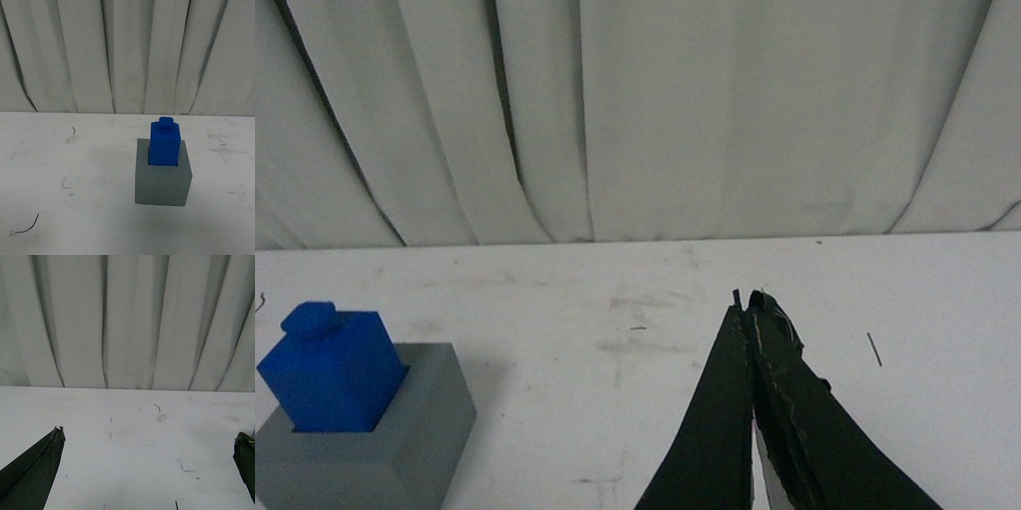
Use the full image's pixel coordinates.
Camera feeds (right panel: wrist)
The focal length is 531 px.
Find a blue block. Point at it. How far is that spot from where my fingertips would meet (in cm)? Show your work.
Where the fingertips would meet: pixel (721, 317), depth ≈ 10.0 cm
Blue block: pixel (330, 369), depth ≈ 27.7 cm
Ahead = object depth - fingertip depth = 27.7 - 10.0 = 17.7 cm
Right of the fingertips ≈ -19.4 cm
Down from the fingertips ≈ 6.9 cm
Distance = √(ahead² + right² + down²) = √(17.7² + (-19.4)² + 6.9²) = 27.2 cm
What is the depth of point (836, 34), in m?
0.440
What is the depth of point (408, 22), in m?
0.412
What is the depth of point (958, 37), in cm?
45.2
